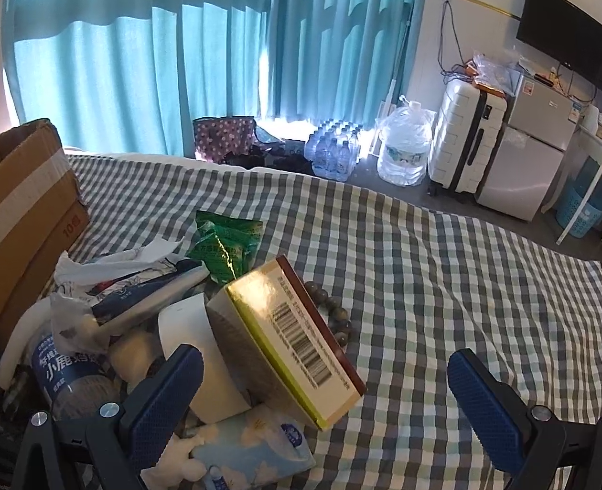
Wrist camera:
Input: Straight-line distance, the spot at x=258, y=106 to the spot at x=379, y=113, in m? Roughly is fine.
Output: 0.8 m.
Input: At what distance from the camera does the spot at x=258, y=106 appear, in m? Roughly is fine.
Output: 1.8 m.
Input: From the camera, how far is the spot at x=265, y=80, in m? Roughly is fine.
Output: 1.7 m.
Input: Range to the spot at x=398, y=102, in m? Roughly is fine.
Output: 1.6 m.
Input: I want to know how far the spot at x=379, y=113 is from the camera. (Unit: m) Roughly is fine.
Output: 1.7 m.
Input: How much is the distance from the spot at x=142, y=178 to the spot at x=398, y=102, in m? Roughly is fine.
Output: 1.7 m.
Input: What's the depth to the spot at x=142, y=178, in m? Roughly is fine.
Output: 0.4 m.
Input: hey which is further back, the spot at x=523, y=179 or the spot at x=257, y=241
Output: The spot at x=523, y=179.
